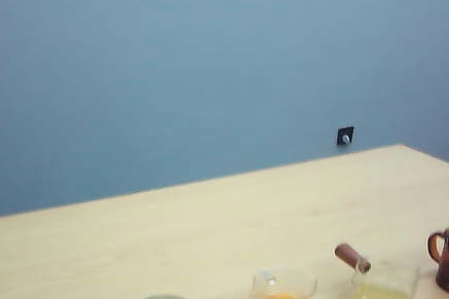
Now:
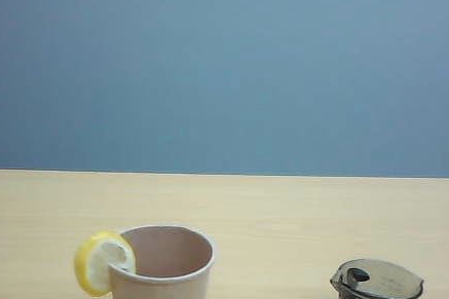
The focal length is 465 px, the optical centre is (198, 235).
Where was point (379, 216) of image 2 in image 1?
[180, 228]
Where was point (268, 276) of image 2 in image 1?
out of view
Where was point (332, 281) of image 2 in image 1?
out of view
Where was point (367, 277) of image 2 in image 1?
out of view
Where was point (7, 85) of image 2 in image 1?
out of view
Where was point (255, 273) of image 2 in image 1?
out of view
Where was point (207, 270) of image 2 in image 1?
out of view
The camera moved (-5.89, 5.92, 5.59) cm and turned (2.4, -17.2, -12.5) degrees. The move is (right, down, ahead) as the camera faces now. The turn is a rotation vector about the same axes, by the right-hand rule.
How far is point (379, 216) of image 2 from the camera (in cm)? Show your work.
In image 1: (180, 228)
Lens distortion: small
Without the rotation = (180, 228) rotated by (-2.4, 17.2, 12.5) degrees = (321, 259)
Disparity in x = 321 - 379 = -58 px
Pixels from centre = 321 - 198 = 123 px
Depth = (focal length × move right - pixels from centre × move ahead) / disparity = (465 × (-5.89) - 123 × 5.59) / (-58) = (-2738.85 - 687.57) / (-58) = -3426.42 / (-58) = 59.1 cm
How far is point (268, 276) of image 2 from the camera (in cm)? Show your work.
In image 1: out of view, so can't triangulate
Depth by eye ≈ 45.8 cm
